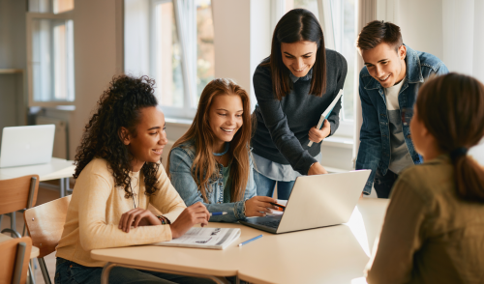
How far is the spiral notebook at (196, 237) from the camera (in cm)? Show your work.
Edges: (154, 243), (229, 245)
Physical span parallel to the image plane ~ 23.0 cm
Span in pixels = sqrt((229 - 154)**2 + (245 - 243)**2) = 75 px
Focal length ~ 440 px
Depth = focal length * physical span / span in pixels = 440 * 23.0 / 75 = 134.9 cm
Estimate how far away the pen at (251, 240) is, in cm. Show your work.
Edges: (238, 245), (262, 235)
Physical span parallel to the image plane ~ 8.2 cm
Span in pixels = sqrt((262 - 238)**2 + (245 - 235)**2) = 26 px
Depth = focal length * physical span / span in pixels = 440 * 8.2 / 26 = 138.8 cm
